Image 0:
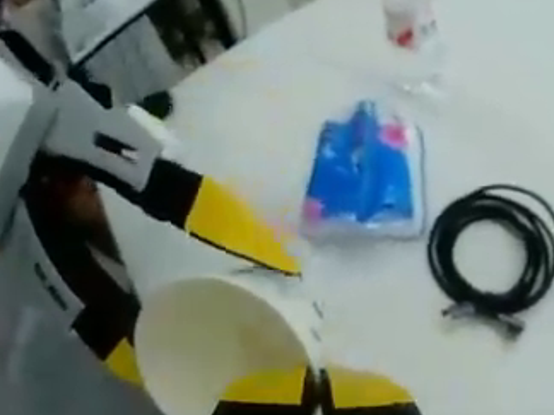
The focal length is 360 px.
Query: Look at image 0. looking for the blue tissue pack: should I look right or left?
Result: Right
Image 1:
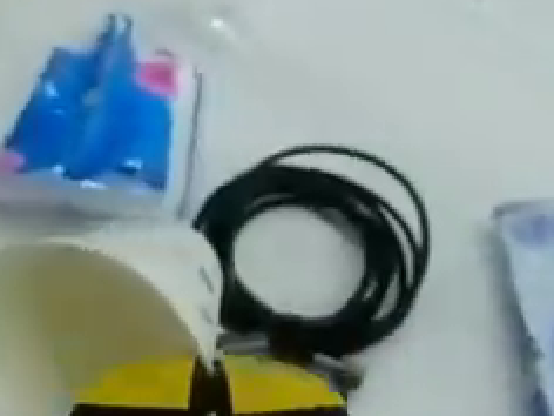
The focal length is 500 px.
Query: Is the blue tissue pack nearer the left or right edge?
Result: Left
